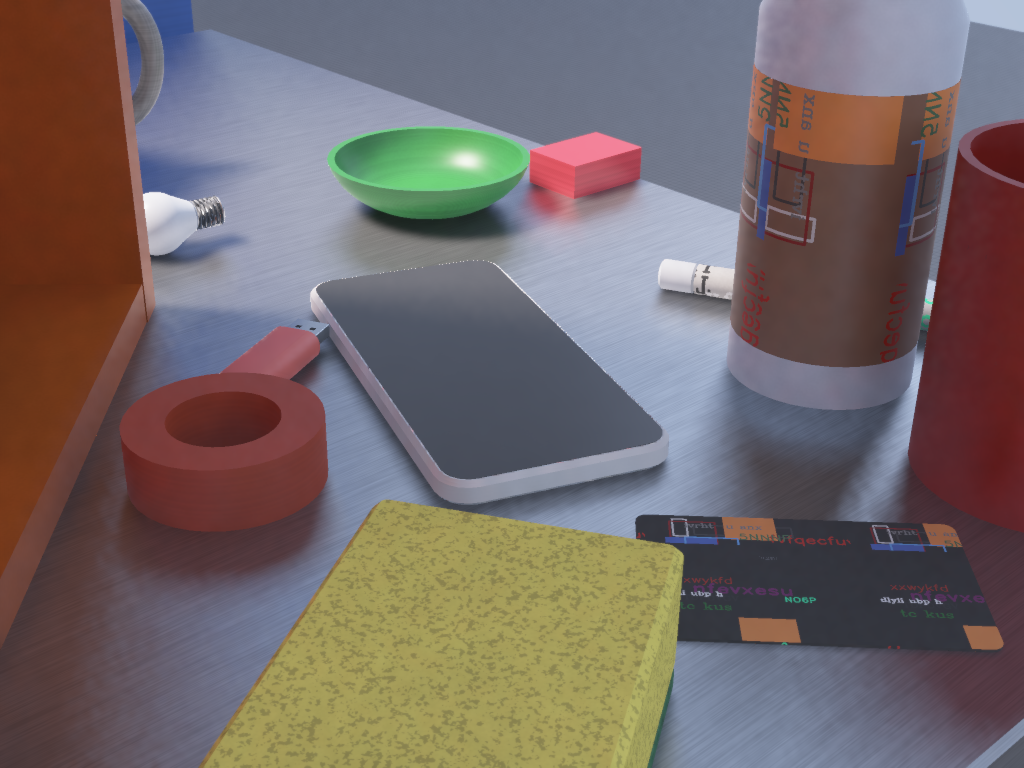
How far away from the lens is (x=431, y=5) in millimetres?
5143

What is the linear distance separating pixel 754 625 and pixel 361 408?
0.497 ft

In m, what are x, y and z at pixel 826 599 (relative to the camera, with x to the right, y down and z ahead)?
(0.078, 0.054, 0.349)

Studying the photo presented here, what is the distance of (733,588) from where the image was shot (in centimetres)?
35.3

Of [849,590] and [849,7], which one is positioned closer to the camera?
[849,590]

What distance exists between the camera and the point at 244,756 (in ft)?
0.800

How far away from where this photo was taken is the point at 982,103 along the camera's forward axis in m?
4.105

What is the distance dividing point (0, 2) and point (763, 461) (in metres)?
0.274

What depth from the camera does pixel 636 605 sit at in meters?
0.284

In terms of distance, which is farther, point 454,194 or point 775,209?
point 454,194

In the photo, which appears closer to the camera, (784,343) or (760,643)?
(760,643)

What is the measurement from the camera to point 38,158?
46.0cm

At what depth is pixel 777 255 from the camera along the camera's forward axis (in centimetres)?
42.5

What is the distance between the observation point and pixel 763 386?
445mm

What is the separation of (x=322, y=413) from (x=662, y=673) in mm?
142

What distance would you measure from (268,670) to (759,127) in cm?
23.5

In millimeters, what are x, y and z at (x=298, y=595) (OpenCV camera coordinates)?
(-53, 53, 349)
